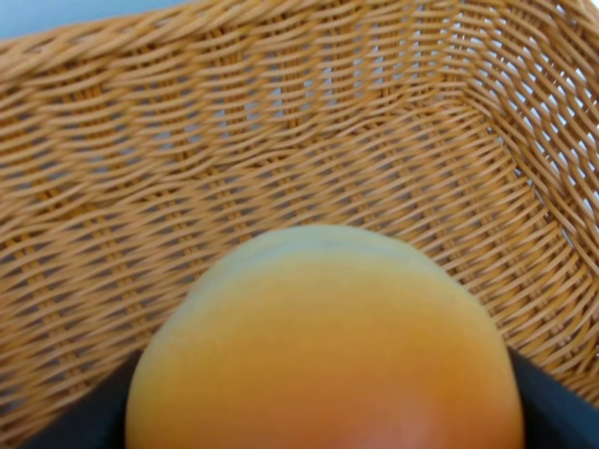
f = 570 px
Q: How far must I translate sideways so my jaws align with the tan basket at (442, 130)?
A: 6.2 centimeters to the right, approximately.
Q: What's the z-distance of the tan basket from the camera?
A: Around 26.7 centimeters.
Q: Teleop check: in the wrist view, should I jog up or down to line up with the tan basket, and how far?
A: Looks like 1.3 centimeters up.
